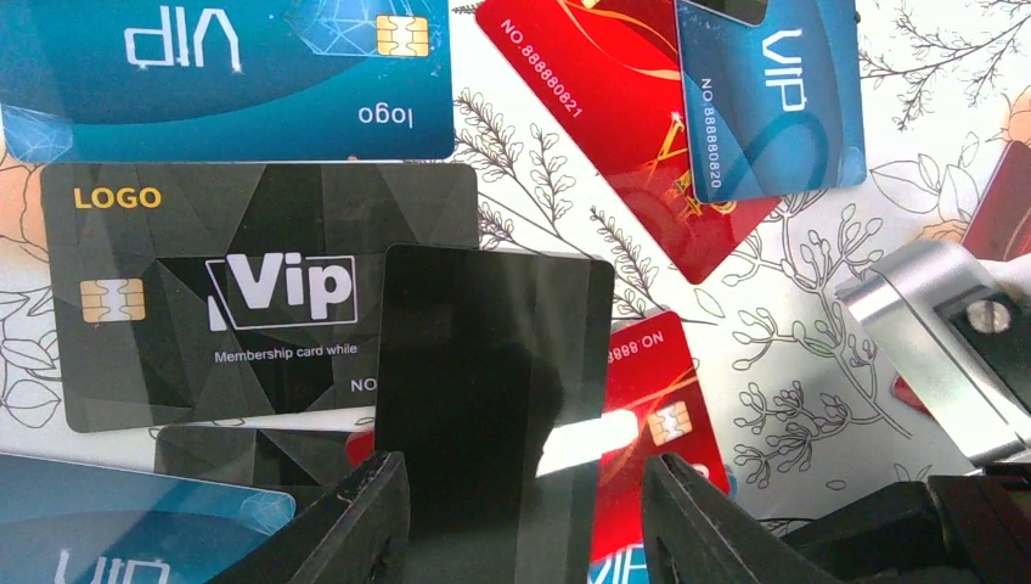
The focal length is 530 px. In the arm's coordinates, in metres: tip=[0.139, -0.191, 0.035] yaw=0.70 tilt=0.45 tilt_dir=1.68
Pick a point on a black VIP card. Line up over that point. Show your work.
Black VIP card: pixel (217, 258)
Going straight down, the gripper lands at: (493, 426)
Gap right in the image ≈ -0.058 m
Gap up in the image ≈ 0.041 m
Image right, in the arm's axes = (cos(yaw), sin(yaw)) = (cos(0.70), sin(0.70)) = (0.765, 0.644)
Image up, in the arm's axes = (-sin(yaw), cos(yaw)) = (-0.644, 0.765)
Move = gap right × image right + gap up × image up = -0.058 × (0.765, 0.644) + 0.041 × (-0.644, 0.765) = (-0.071, -0.006) m
Target = tip + move = (0.139, -0.191) + (-0.071, -0.006) = (0.068, -0.197) m
Distance to move = √((-0.071)² + (-0.006)²) = 0.071 m
Lined up before the move (within 0.02 m)? 0.071 ≥ 0.02, so no
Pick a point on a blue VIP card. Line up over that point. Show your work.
Blue VIP card: pixel (145, 79)
Going straight down, the gripper lands at: (493, 426)
Gap right in the image ≈ -0.070 m
Gap up in the image ≈ 0.077 m
Image right, in the arm's axes = (cos(yaw), sin(yaw)) = (cos(0.70), sin(0.70)) = (0.765, 0.644)
Image up, in the arm's axes = (-sin(yaw), cos(yaw)) = (-0.644, 0.765)
Move = gap right × image right + gap up × image up = -0.070 × (0.765, 0.644) + 0.077 × (-0.644, 0.765) = (-0.103, 0.014) m
Target = tip + move = (0.139, -0.191) + (-0.103, 0.014) = (0.036, -0.177) m
Distance to move = √((-0.103)² + 0.014²) = 0.104 m
Lined up before the move (within 0.02 m)? 0.104 ≥ 0.02, so no
